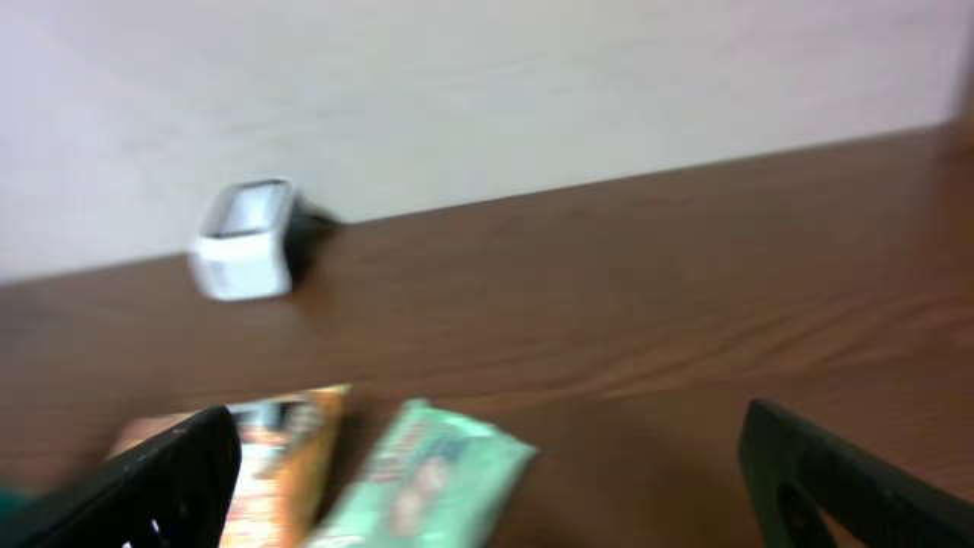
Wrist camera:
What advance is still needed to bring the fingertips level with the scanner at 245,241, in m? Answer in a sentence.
The forward distance from the fingertips along the tool axis to the scanner at 245,241 is 0.368 meters.
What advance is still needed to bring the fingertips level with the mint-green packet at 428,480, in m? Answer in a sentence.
The forward distance from the fingertips along the tool axis to the mint-green packet at 428,480 is 0.108 meters.
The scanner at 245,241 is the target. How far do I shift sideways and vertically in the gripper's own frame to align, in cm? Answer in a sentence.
Move the gripper 23.0 centimeters to the left and 9.8 centimeters down.
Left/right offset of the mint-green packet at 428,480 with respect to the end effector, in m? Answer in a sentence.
I need to move sideways to line up with the mint-green packet at 428,480, and the move is 0.028 meters to the left.
